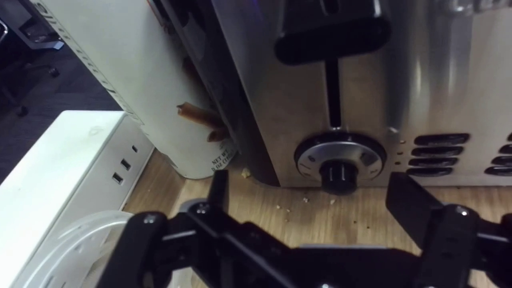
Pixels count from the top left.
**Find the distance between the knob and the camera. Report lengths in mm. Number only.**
161

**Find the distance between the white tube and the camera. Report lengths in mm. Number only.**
172

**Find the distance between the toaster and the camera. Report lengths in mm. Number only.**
134

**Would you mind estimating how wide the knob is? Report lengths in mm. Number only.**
20

